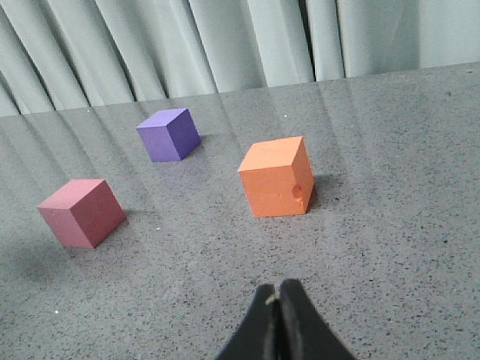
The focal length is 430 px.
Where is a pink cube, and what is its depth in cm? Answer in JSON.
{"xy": [82, 212], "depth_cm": 48.0}
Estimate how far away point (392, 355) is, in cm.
28.7
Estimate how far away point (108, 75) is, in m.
0.963
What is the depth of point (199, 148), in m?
0.657
